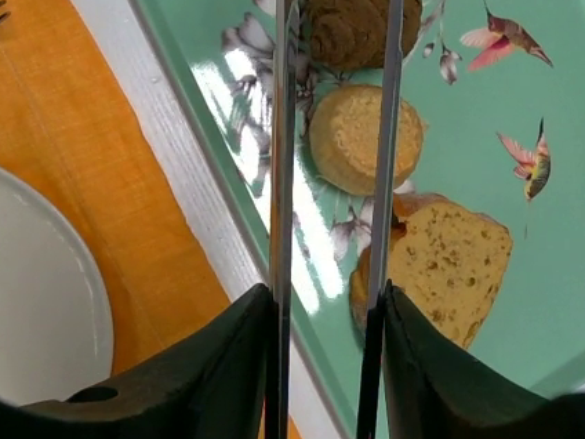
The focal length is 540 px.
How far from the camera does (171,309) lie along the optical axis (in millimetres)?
311

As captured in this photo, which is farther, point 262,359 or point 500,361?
point 500,361

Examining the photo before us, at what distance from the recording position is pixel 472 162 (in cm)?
35.1

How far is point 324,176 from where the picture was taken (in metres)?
0.316

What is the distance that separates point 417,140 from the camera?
12.00 inches

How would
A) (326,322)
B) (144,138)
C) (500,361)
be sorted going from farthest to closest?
1. (500,361)
2. (326,322)
3. (144,138)

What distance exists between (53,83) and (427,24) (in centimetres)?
22.5

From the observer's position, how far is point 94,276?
29.5 cm

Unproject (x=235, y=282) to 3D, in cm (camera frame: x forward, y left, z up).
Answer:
(32.6, 3.3, -3.7)

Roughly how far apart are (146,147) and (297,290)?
0.119m

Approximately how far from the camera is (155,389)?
7.9cm

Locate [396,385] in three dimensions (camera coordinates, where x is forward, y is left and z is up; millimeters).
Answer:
(104, -21, -33)

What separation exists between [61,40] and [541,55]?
303mm

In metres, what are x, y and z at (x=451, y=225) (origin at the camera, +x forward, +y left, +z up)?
(0.322, -0.097, -0.004)

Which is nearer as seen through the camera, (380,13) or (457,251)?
(380,13)

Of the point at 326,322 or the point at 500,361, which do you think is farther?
the point at 500,361

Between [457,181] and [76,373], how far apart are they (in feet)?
0.831

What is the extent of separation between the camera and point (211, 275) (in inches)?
12.39

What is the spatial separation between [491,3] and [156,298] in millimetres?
288

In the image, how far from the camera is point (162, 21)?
1.040 feet

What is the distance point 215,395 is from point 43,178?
0.820 ft

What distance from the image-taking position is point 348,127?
296mm

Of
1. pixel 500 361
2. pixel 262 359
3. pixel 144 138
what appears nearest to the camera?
pixel 262 359
